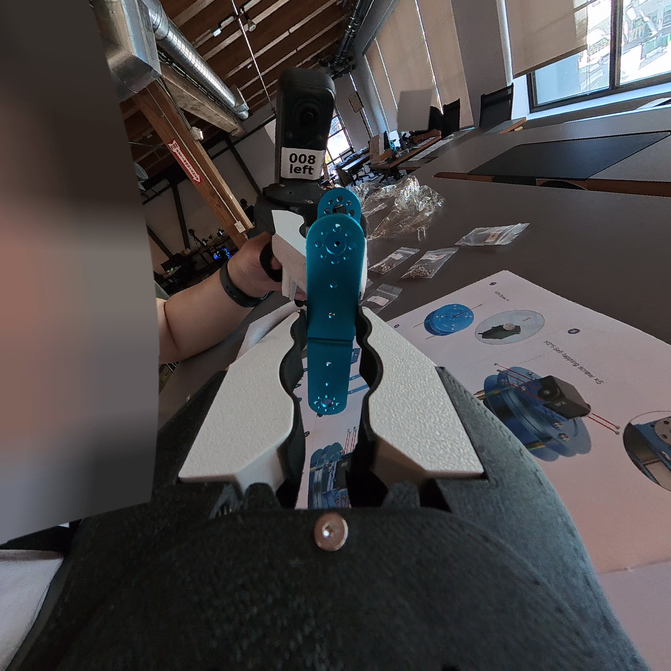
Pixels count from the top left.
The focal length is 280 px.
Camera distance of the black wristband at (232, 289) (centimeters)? 34.8 cm
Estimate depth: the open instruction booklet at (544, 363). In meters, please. 0.155 m
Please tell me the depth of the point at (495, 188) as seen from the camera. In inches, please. 16.0 in
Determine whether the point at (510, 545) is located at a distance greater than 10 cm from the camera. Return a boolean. false
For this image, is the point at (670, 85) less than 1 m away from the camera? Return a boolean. false
